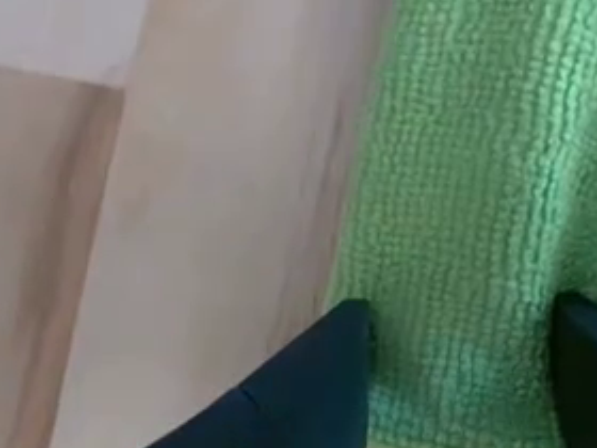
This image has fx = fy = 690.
distance from camera to the point at (205, 261) (mm)? Number only.

110

distance from camera to the point at (491, 250) (mm)? Number only.

99

distance from camera to the point at (549, 146) (mm)? Number only.

97

distance from camera to the point at (271, 16) (mm)? Number only.

108

distance from camera to the point at (180, 316) (mm)? Number only.

112

distance from camera to the point at (248, 210) (mm)? Number only.

108

Estimate how far the point at (180, 316) lies from the point at (271, 16) in the physical scene. Give it in mm. Number only.

48

The point at (15, 412) — depth (mm)? Number only.

121

